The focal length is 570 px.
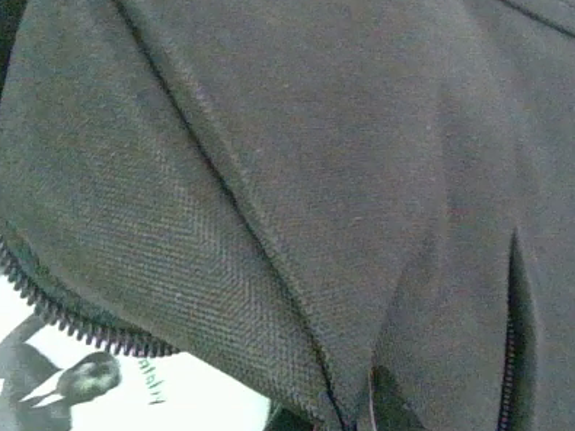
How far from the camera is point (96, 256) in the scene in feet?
0.307

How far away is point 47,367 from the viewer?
19.1 cm

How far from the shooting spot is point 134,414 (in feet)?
0.629

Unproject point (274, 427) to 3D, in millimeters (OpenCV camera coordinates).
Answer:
(-1, 26, 70)

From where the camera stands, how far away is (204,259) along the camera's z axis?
3.39 inches

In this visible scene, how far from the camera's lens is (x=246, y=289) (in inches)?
3.38

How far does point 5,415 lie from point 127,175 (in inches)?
5.16

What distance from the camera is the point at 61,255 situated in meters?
0.098

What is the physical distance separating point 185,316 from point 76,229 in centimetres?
2.6

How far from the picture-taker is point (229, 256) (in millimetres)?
86

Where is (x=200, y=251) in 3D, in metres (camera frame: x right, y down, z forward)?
(-0.013, 0.005, 0.086)

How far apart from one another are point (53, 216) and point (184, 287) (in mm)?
31

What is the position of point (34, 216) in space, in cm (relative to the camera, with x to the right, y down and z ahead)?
(-4.4, 0.0, 10.4)

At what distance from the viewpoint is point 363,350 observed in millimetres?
86

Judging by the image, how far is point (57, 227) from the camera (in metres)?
0.100
